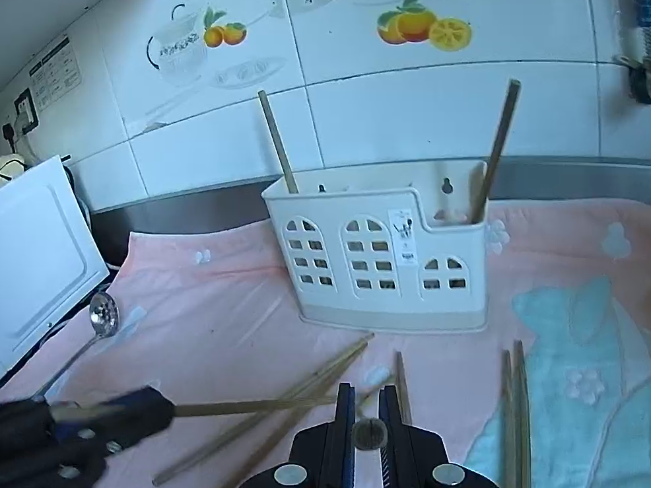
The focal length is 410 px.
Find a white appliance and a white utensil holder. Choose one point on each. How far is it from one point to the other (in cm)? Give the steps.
White appliance: at (19, 259), depth ≈ 45.4 cm
White utensil holder: at (379, 244), depth ≈ 33.4 cm
Difference in the image plane ≈ 53.6 cm
Depth difference = 45.4 - 33.4 = 12.0 cm
Distance = √(difference in the image plane² + depth difference²) = √(53.6² + 12.0²) = 54.9 cm
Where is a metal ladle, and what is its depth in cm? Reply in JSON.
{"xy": [103, 312], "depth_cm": 47.7}
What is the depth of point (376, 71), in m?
0.401
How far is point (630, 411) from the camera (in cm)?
24.9
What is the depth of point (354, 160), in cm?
47.2
